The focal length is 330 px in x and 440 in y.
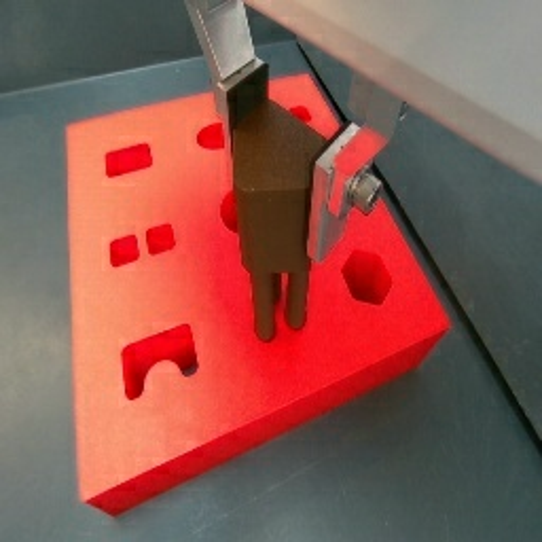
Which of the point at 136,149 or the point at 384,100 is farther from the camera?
the point at 136,149

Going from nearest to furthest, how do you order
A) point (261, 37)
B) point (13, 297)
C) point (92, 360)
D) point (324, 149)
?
point (324, 149) < point (92, 360) < point (13, 297) < point (261, 37)

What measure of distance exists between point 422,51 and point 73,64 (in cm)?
42.4

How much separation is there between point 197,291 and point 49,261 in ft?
0.49

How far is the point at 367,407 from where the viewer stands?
0.775 feet

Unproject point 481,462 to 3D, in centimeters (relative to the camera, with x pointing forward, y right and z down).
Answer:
(22.4, 14.8, 9.9)

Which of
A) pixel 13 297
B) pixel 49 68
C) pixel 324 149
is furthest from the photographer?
pixel 49 68

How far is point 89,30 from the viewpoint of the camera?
0.36 m

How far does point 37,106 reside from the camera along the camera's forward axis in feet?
1.18

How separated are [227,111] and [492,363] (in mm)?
253

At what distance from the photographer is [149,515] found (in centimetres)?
19.9

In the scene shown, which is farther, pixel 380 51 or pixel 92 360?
pixel 92 360

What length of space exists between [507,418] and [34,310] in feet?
1.18

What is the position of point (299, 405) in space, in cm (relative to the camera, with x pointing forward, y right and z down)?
(19.5, 2.0, 6.0)

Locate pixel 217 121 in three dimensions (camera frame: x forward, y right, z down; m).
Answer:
(0.289, -0.042, -0.098)

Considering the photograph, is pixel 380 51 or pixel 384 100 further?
pixel 384 100

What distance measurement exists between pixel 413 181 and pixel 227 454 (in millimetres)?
246

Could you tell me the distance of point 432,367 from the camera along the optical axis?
253mm

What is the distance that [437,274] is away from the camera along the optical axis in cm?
29.3

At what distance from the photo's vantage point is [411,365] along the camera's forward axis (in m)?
0.24

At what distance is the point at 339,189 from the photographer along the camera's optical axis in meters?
0.11

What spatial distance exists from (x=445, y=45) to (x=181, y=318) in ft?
0.57

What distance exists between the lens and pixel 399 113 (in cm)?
9.1
